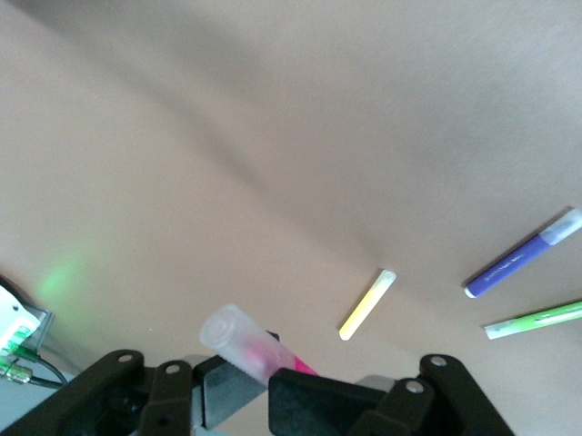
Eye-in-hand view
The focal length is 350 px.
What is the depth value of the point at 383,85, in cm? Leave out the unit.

25.7

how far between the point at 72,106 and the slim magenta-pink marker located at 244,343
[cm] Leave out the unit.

28.2

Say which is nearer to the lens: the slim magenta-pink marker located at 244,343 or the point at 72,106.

slim magenta-pink marker located at 244,343

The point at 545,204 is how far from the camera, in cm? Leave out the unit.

30.8

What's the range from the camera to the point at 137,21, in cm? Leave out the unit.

24.5

